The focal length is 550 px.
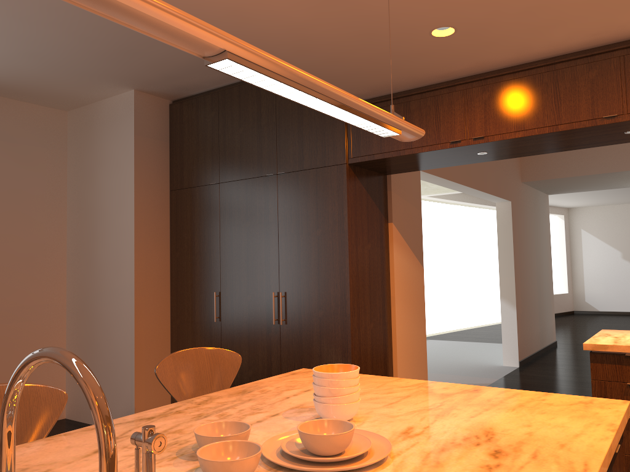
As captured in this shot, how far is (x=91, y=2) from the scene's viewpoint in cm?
99

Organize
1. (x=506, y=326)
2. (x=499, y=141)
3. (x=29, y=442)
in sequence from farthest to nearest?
(x=506, y=326), (x=499, y=141), (x=29, y=442)

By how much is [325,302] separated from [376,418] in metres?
2.46

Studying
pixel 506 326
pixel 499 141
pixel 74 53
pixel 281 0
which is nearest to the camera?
pixel 281 0

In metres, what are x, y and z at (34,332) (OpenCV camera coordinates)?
(-2.60, 0.90, 5.05)

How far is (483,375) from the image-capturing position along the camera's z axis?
682 cm

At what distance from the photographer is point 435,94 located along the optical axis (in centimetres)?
364

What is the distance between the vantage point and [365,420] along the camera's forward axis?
5.15ft

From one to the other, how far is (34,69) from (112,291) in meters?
1.94

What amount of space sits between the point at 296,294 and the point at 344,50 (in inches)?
74.9

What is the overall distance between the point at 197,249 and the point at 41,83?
1918 millimetres

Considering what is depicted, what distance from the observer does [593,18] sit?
108 inches

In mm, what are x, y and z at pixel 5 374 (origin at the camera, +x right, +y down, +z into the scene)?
(-2738, 1229, 4832)

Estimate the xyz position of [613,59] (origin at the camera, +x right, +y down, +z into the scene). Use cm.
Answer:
(167, -98, 305)

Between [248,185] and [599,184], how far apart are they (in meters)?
6.32

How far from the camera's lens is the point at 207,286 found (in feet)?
15.6

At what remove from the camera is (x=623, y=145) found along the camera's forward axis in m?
7.29

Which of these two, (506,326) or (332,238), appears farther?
(506,326)

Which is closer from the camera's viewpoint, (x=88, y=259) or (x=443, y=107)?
(x=443, y=107)

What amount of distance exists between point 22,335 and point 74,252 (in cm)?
87

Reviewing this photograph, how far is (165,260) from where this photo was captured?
5009mm

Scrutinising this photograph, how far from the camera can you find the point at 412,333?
4669 mm

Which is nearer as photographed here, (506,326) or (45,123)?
(45,123)
